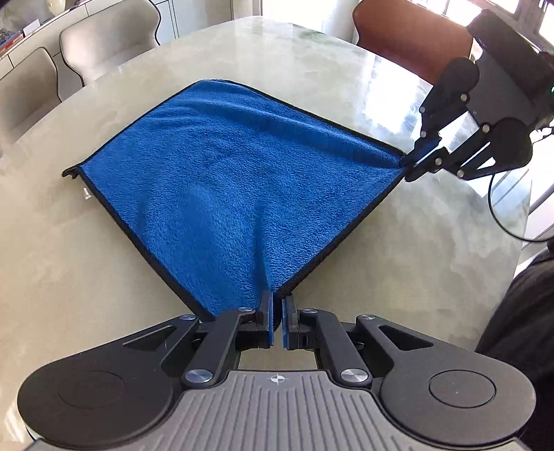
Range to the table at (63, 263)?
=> 0.236 m from the camera.
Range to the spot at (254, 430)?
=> 0.042 m from the camera.
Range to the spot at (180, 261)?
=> 0.224 m from the camera.
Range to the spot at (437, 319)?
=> 0.203 m from the camera.
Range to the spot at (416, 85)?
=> 0.434 m from the camera.
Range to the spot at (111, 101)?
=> 0.395 m from the camera.
